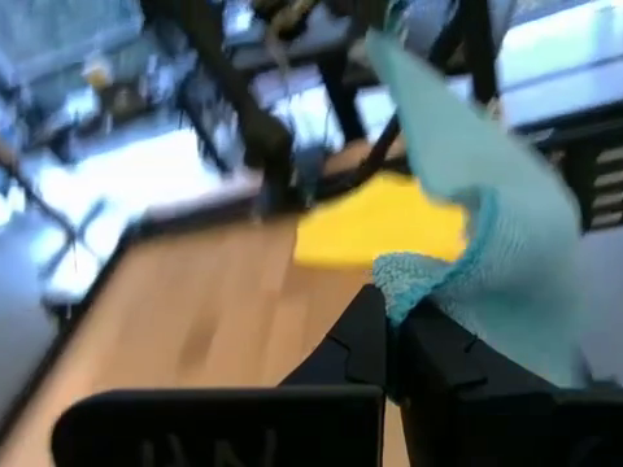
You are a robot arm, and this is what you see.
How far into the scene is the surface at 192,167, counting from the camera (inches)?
approximately 127.2 in
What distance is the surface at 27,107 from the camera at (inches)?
approximately 97.3 in
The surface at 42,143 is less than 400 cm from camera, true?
yes
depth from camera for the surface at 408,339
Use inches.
approximately 3.0 in
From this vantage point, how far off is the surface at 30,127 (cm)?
approximately 232.3 cm
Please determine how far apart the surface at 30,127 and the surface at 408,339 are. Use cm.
approximately 275.7 cm
